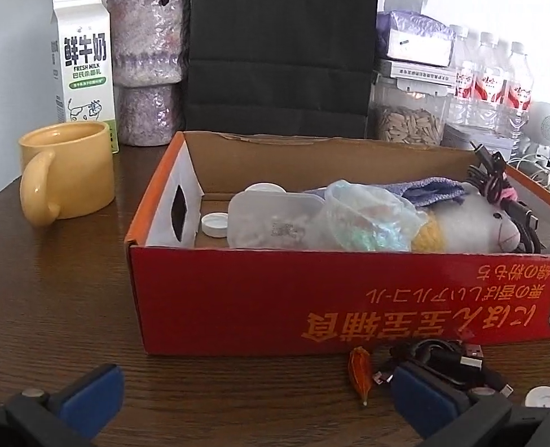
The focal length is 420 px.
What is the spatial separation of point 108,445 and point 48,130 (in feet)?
1.142

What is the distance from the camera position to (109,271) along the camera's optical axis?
29.4 centimetres

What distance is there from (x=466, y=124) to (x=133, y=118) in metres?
0.521

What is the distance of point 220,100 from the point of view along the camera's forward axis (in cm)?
56.8

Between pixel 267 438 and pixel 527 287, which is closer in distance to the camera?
pixel 267 438

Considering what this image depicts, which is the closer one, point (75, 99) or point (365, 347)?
point (365, 347)

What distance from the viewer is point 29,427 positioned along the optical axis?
0.221ft

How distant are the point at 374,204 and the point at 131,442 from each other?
0.163 meters

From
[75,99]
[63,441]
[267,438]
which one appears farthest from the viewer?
[75,99]

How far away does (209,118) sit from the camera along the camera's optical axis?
57.8 centimetres

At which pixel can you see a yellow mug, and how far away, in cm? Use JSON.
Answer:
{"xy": [70, 174], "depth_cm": 35.0}

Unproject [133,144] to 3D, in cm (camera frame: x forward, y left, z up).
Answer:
(59.1, 20.6, 12.0)

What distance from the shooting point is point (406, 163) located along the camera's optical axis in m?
0.416

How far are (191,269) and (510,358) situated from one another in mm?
203

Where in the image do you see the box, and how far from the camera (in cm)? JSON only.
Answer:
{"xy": [374, 304], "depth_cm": 21.0}

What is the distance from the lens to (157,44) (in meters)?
0.523

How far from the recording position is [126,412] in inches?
7.15

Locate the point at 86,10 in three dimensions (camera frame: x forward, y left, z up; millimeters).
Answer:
(466, 243, 288)

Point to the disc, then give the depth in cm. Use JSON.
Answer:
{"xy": [543, 397], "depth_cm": 18.6}

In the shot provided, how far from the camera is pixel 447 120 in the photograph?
1.917 feet
